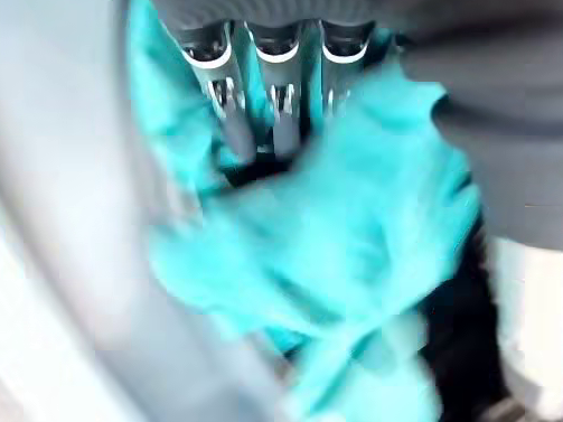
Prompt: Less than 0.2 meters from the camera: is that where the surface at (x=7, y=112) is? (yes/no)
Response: Yes

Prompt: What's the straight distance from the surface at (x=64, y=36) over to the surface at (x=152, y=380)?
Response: About 0.13 meters

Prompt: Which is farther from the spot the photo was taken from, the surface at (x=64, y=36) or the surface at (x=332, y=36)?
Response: The surface at (x=64, y=36)

